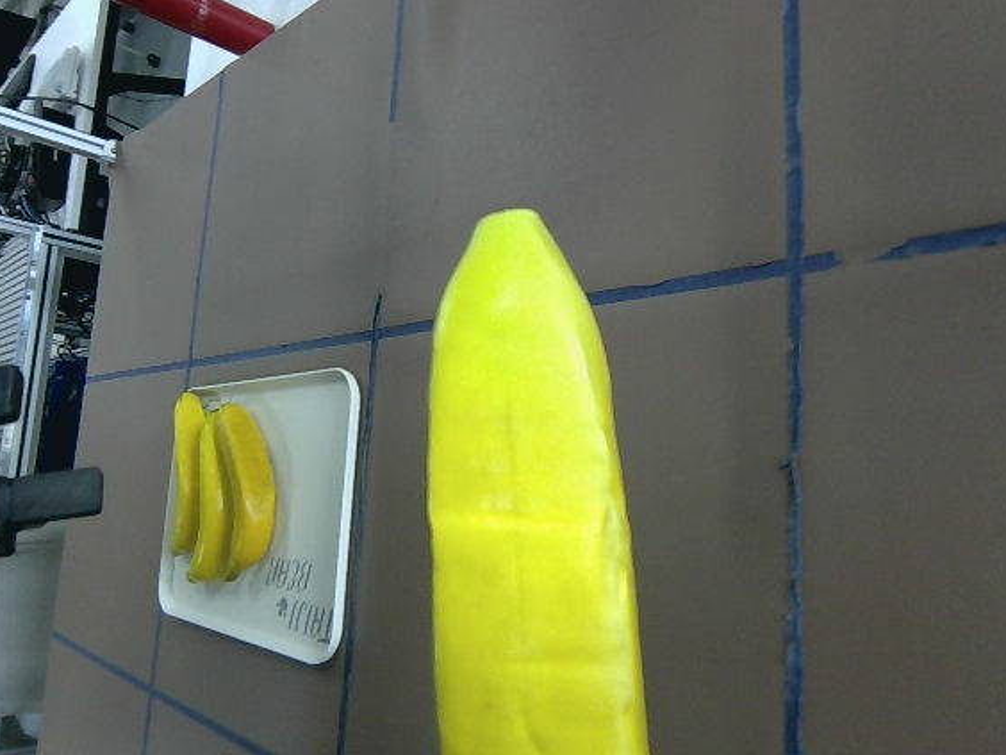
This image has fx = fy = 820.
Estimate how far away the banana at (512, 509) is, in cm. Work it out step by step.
Real span ≈ 3.4 cm
Endpoints: (431, 516), (623, 500)
Apparent span = √((623 − 431)² + (516 − 500)²) = 193 px
Distance from the camera = focal length × real span / apparent span = 820 × 3.4 / 193 = 14.4 cm
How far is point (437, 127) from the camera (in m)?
0.73
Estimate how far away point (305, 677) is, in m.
0.76
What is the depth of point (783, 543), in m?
0.44
